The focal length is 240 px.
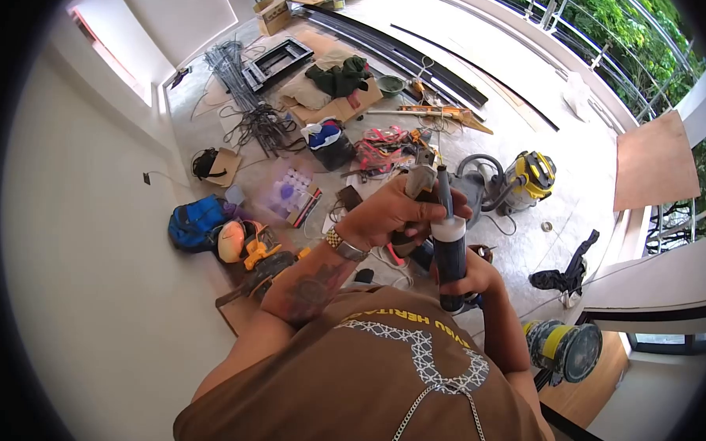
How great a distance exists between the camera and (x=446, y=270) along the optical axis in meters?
0.33

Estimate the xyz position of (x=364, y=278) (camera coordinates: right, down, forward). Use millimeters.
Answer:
(68, 353, 1445)

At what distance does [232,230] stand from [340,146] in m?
0.90

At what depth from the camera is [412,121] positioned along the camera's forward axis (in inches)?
65.98

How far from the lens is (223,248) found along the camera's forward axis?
1393 mm

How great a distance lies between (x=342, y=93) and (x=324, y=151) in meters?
0.41

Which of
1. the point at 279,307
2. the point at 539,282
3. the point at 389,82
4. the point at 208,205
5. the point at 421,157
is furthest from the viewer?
the point at 389,82

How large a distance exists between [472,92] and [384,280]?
5.721ft

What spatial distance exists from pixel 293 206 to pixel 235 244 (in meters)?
0.47

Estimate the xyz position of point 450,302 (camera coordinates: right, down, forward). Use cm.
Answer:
(16.7, 14.4, 37.6)

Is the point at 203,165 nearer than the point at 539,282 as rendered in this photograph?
No

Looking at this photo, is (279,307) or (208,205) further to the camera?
(208,205)

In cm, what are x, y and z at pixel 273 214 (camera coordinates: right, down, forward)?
(-52.3, -3.5, 152.9)

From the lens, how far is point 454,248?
1.016 feet

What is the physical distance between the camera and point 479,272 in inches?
13.16

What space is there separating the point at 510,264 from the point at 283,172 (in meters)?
1.60

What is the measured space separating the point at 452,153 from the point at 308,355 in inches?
67.26

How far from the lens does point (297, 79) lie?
4.739ft

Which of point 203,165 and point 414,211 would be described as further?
point 203,165

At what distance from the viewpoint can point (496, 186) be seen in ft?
4.55

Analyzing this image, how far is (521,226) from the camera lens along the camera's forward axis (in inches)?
55.52

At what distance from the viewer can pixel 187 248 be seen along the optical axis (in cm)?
126.0

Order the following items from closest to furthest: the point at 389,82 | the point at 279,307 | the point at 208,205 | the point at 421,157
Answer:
the point at 421,157, the point at 279,307, the point at 208,205, the point at 389,82
